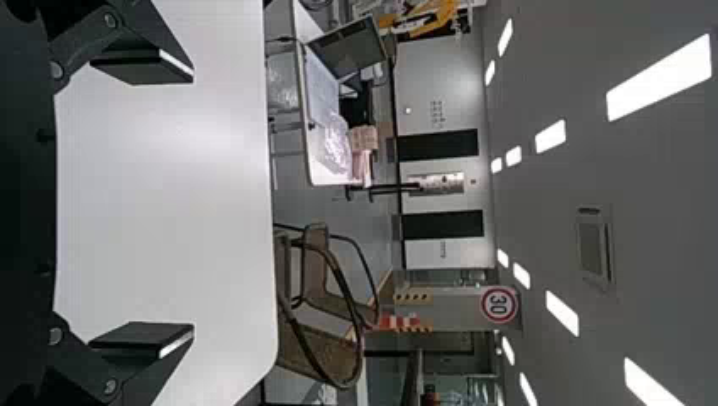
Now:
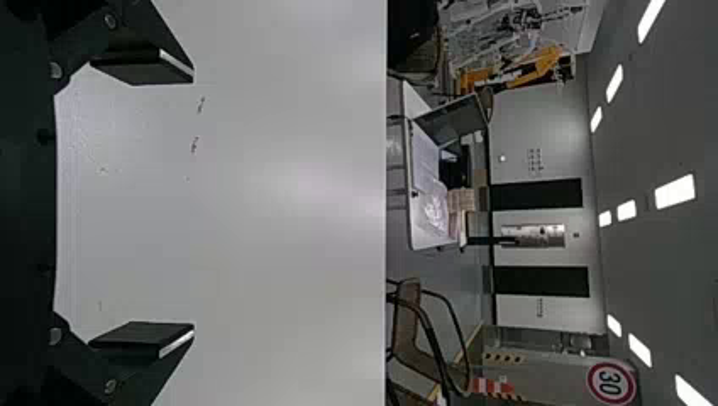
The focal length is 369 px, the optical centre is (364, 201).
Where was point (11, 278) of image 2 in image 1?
on the gripper
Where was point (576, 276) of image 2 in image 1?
[473, 219]
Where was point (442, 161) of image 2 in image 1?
[342, 97]
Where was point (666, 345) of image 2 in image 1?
[541, 267]
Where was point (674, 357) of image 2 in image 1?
[547, 276]
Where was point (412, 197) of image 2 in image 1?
[309, 129]
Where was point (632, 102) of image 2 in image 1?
[520, 54]
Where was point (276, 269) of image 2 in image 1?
[95, 165]
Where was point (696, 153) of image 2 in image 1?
[567, 101]
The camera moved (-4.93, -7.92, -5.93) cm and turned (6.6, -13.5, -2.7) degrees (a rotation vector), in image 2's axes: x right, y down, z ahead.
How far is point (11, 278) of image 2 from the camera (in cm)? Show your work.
Match in image 1: it moves with the camera, so can't triangulate
Depth by eye ≈ 8.5 cm
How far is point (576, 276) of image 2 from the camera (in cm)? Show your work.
Match in image 1: (473, 219)
Lens distortion: small
Corrected for the turn = (473, 219) rotated by (-6.6, 13.5, 2.7) degrees = (577, 275)
Parallax in x = 577 - 576 = 1 px, too small to triangulate
Depth by eye ≈ 793.5 cm
